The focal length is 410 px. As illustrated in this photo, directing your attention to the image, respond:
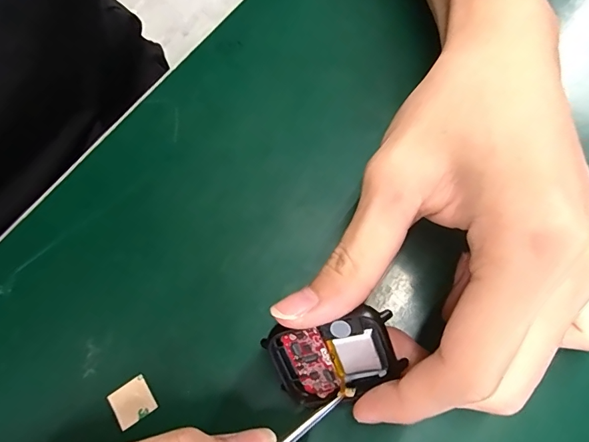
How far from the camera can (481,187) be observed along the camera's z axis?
12.0 centimetres

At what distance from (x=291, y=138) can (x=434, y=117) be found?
0.081 m

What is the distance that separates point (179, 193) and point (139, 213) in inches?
0.81

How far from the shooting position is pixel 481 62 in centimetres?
14.3

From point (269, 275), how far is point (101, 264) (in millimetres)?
76

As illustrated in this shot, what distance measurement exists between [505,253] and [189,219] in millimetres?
136

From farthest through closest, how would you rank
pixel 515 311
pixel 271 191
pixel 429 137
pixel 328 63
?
pixel 328 63, pixel 271 191, pixel 429 137, pixel 515 311

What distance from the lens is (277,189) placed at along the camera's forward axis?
195mm

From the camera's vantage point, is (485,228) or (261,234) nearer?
(485,228)

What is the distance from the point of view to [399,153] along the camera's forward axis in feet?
0.460

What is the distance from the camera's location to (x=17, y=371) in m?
0.181

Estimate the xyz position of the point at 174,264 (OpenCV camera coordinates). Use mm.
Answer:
(-53, 19, 189)

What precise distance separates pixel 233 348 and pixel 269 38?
0.531 ft

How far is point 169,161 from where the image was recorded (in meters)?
0.206

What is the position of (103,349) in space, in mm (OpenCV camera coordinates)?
(-79, 54, 179)

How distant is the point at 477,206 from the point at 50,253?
182 millimetres

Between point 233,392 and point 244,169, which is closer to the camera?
point 233,392

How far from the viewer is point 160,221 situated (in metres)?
0.196

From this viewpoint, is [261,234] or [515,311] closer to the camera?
[515,311]

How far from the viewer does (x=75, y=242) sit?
0.197 meters

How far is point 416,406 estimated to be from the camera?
128 mm

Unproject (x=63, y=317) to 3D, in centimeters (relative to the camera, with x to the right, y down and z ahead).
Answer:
(-9.9, 4.2, 18.6)

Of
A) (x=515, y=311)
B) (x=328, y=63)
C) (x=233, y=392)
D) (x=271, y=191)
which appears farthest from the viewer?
(x=328, y=63)
